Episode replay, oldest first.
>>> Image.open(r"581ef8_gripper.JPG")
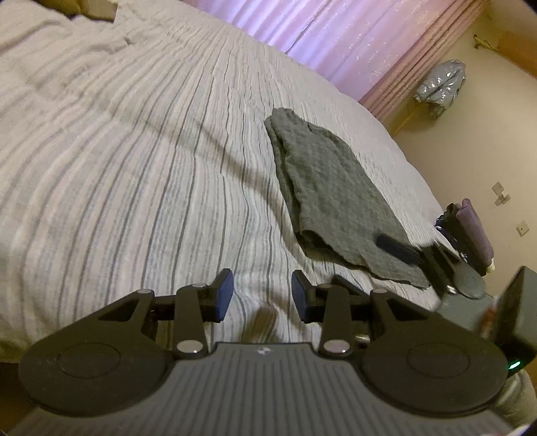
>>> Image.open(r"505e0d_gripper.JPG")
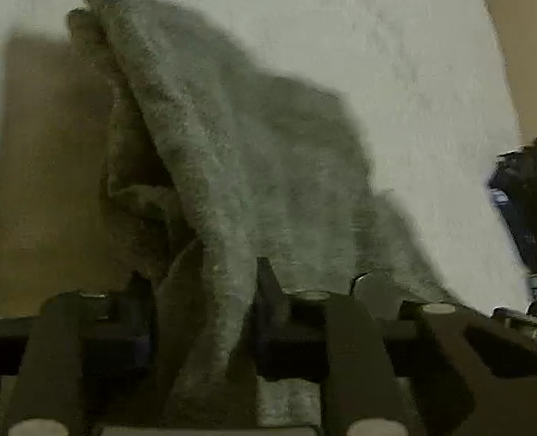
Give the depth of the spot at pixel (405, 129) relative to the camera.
Maybe 20.0in.
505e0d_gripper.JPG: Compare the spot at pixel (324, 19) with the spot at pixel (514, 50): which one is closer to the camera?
The spot at pixel (324, 19) sits closer.
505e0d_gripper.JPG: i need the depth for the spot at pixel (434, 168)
21.8in, roughly.
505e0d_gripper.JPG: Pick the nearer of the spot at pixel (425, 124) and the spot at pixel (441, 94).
That would be the spot at pixel (425, 124).
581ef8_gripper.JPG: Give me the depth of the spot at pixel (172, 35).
18.6in from the camera.
